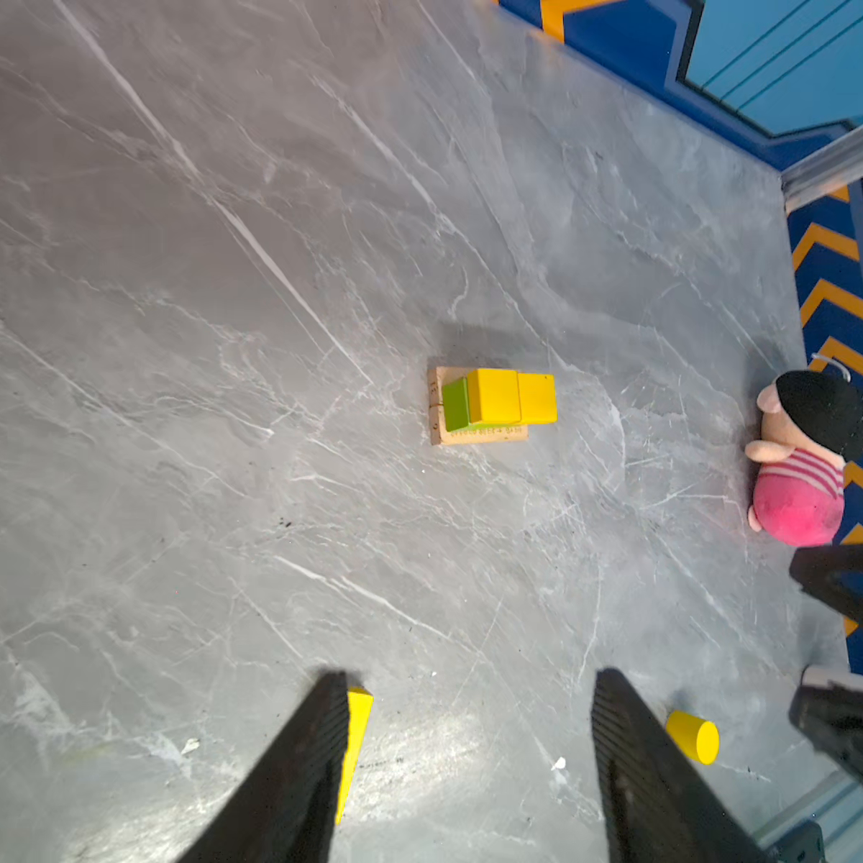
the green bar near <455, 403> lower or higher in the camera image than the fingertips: Higher.
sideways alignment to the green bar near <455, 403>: Left by 8mm.
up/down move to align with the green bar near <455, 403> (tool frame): Down by 42mm.
